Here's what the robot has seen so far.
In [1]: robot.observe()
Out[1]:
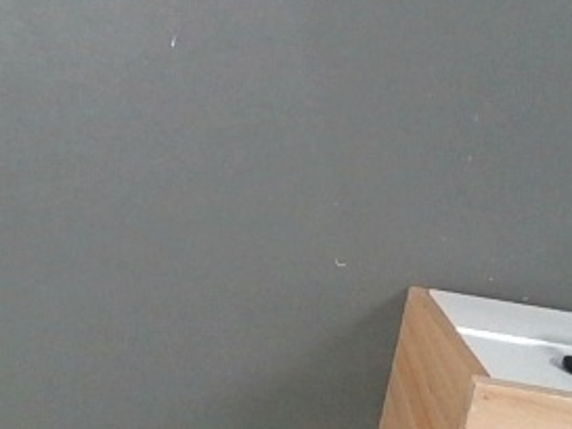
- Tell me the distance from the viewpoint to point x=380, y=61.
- Approx. 0.597 meters.
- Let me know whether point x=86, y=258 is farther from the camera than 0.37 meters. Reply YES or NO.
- YES.
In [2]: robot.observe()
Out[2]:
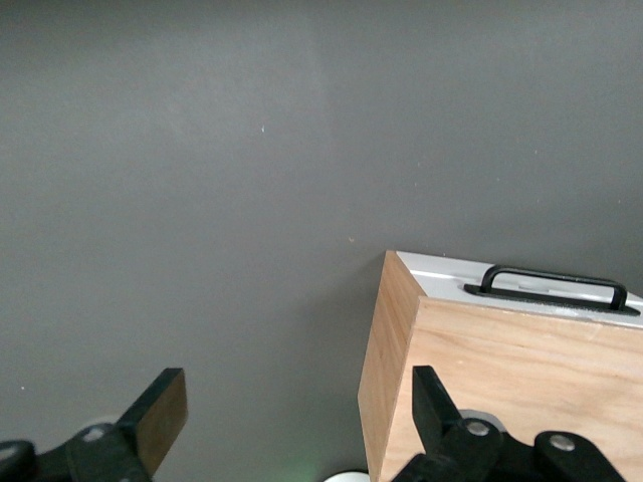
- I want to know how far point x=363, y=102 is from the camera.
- Approx. 0.548 meters.
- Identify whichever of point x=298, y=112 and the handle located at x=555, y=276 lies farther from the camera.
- Point x=298, y=112.
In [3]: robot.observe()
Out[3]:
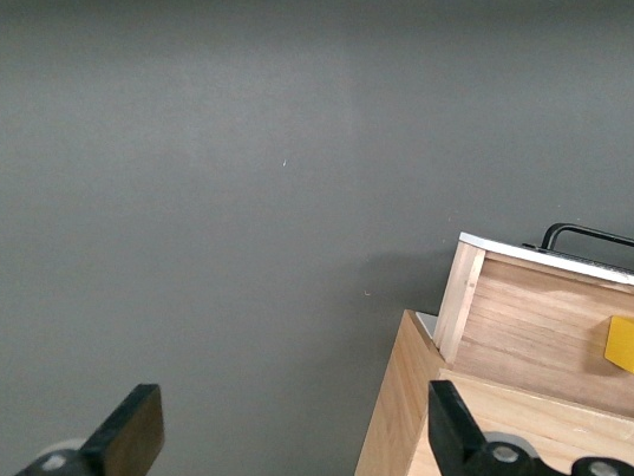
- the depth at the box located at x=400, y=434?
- Approx. 0.481 meters.
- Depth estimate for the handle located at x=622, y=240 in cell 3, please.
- Approx. 0.456 meters.
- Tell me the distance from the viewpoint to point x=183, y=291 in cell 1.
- Approx. 0.619 meters.
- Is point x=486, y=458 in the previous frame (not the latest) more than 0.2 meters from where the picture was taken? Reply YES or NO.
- NO.
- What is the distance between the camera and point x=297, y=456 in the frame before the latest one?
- Approx. 0.674 meters.
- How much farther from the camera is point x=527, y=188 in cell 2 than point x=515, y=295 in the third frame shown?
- 0.088 meters.
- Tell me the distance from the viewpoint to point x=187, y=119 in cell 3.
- Approx. 0.602 meters.
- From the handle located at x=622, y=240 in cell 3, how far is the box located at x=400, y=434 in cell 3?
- Approx. 0.304 meters.
